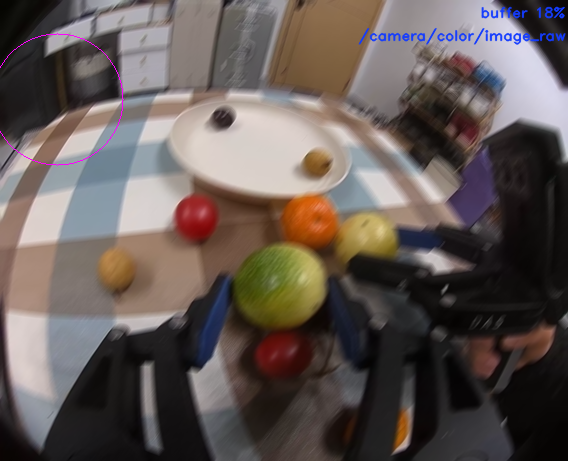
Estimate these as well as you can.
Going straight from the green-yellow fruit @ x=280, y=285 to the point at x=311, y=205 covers sixty-nine millimetres.
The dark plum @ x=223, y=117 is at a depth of two hundred thirty-four millimetres.
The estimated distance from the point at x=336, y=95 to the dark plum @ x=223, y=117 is two thousand three hundred forty-two millimetres.
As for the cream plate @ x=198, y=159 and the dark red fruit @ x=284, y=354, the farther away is the cream plate.
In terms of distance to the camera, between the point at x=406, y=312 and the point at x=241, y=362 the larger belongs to the point at x=406, y=312.
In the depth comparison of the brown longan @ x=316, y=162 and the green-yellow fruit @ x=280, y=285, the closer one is the green-yellow fruit.
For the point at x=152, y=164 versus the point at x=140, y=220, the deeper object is the point at x=152, y=164.
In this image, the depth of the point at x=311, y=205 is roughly one hundred forty-eight millimetres.
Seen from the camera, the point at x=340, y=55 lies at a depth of one thousand six hundred fifty-four millimetres.
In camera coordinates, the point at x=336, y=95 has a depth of two thousand sixty-five millimetres.
